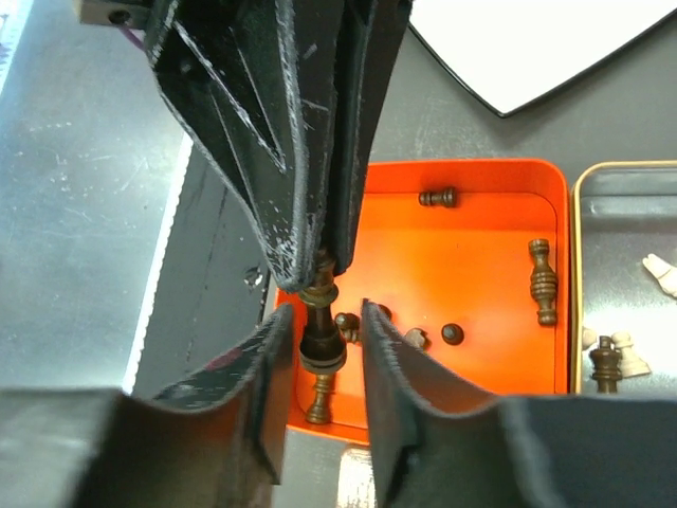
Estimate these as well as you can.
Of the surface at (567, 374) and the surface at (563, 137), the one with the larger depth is the surface at (563, 137).
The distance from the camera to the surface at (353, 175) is 0.117 meters.
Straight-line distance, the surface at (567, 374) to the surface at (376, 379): 0.186 meters.
